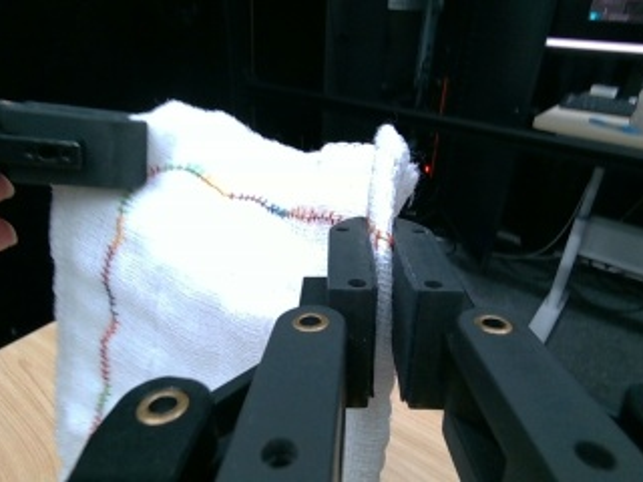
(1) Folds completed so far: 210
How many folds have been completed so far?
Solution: 210 folds
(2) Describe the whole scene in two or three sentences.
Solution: A black gripper in the foreground pinches the edge of a white cloth with multicoloured stitching, while another black gripper finger touches it at the left. A light wooden surface is below. The background is dark, with a desk and a keyboard at the right.
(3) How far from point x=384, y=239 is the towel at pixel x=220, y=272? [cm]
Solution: about 6.6 centimeters
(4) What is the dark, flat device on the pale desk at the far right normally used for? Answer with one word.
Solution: Typing
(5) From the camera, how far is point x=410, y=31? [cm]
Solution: about 175.7 centimeters
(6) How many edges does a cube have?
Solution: 12 edges
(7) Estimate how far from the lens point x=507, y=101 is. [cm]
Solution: about 139.6 centimeters
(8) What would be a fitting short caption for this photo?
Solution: Robot grippers holding up a cloth
